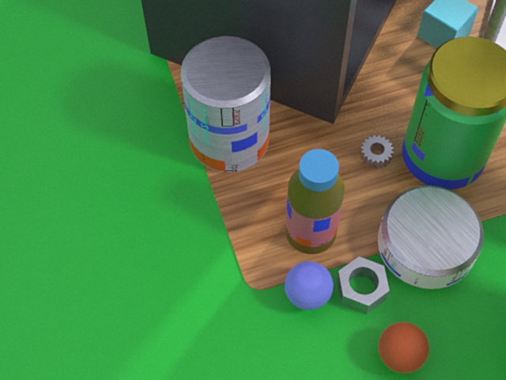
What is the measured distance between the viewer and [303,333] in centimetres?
67.6

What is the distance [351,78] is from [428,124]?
0.430ft

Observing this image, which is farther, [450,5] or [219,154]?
[450,5]

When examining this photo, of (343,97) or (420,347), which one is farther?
(343,97)

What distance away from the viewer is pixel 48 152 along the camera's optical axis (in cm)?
76.4

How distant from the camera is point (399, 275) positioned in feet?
2.256

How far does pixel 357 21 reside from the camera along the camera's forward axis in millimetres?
816

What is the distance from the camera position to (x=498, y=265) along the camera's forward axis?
70.5cm

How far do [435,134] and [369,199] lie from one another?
95 millimetres

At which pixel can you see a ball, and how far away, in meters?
(308, 285), 0.654 meters

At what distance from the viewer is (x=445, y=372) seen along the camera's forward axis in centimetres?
65.9

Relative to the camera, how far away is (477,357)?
0.665m

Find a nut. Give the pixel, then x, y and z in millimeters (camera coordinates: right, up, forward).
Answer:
(368,272), at (97, -70, 690)

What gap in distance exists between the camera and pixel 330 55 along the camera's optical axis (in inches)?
27.34

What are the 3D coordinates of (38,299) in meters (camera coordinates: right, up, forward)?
(-0.181, -0.093, 0.692)

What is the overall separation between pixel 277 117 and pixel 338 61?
0.106 meters

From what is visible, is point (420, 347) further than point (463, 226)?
No

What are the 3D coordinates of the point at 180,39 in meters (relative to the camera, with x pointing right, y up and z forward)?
(-0.069, 0.142, 0.775)

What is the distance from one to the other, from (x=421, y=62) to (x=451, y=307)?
257 mm
